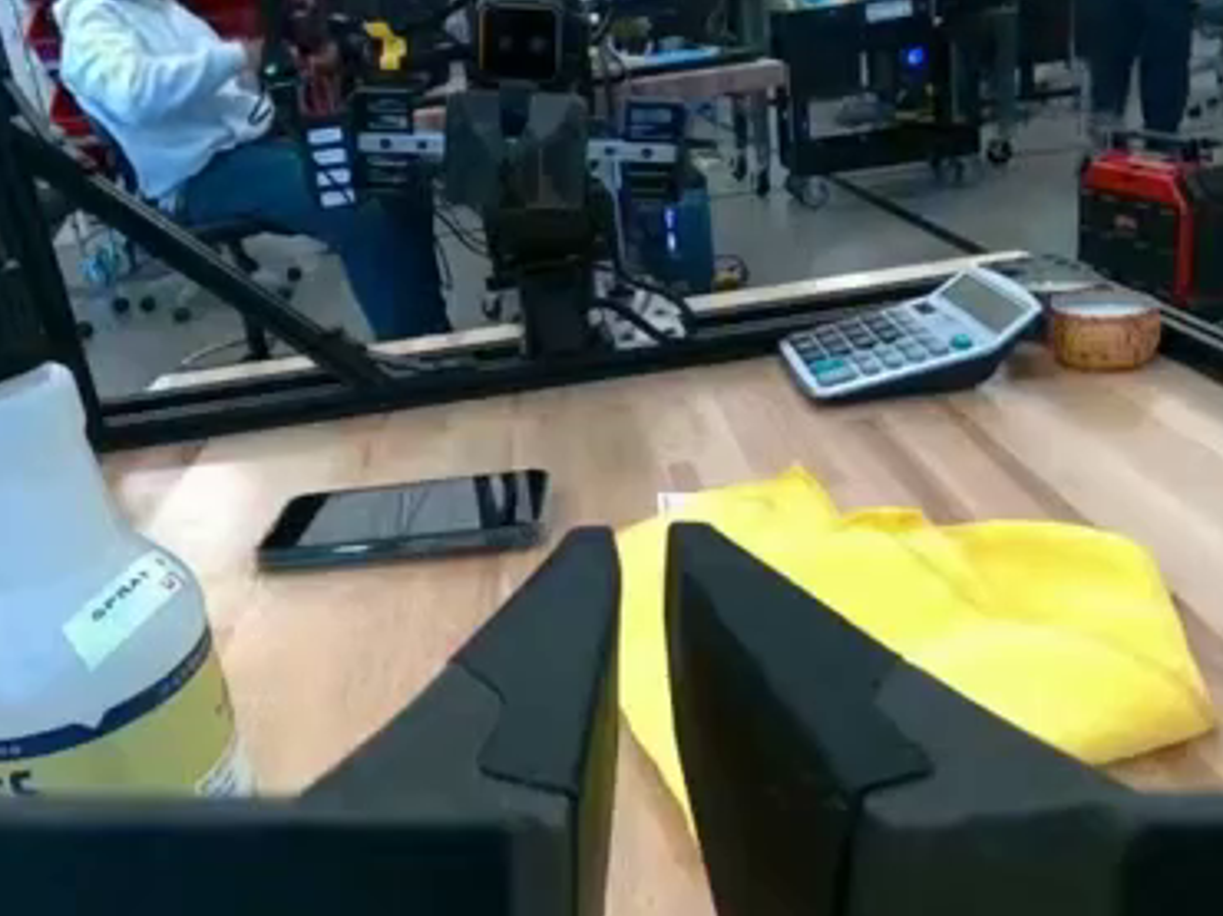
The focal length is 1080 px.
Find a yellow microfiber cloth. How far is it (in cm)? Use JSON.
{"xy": [1019, 603], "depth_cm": 40.9}
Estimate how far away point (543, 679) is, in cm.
7.2
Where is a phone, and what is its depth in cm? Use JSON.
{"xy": [474, 514], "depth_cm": 56.9}
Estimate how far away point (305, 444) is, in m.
0.71
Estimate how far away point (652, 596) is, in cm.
45.0
